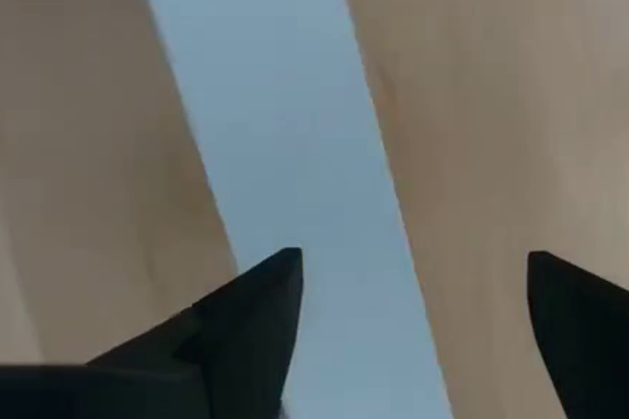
Gripper vs the cover at (x=294, y=112) in the camera picture: move up or move down to point straight at it?
Up
Work out how far left or right the cover at (x=294, y=112) is from the claw. (Unit: cm) A rough figure will do.
3 centimetres to the left
What is the projected distance from the fingertips to the cover at (x=294, y=112) along the approach direction? (Unit: cm) A rough figure will do.
2 centimetres
